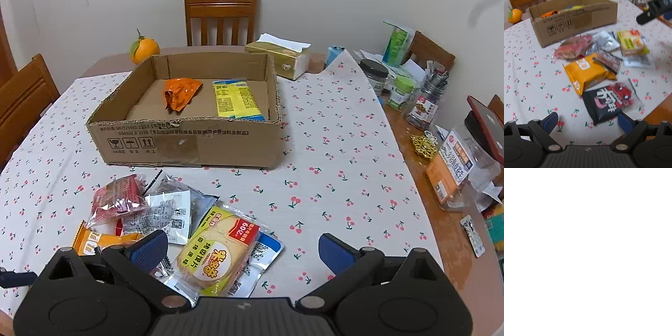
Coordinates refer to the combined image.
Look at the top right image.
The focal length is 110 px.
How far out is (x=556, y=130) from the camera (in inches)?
6.24

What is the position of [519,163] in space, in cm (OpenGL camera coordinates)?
(-3.5, -4.0, -4.0)

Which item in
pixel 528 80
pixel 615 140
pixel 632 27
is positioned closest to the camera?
pixel 615 140

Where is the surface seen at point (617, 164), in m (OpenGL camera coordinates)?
(0.014, -0.040, -0.045)

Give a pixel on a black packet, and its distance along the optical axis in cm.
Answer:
(605,103), 16.2 cm

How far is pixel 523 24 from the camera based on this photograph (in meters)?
0.396

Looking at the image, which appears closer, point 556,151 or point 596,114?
point 556,151

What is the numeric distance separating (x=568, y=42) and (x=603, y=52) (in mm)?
76

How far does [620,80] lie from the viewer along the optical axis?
0.204 metres

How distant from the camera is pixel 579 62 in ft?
0.646

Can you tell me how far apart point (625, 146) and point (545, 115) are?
0.147 meters

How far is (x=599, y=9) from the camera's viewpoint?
0.267 metres

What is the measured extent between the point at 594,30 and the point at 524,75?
0.230 m

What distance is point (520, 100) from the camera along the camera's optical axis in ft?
0.618

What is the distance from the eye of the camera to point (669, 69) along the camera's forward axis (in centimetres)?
21.9

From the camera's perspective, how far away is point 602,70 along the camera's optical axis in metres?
0.185

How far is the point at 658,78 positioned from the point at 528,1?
131.6cm

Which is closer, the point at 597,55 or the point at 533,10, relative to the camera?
the point at 597,55
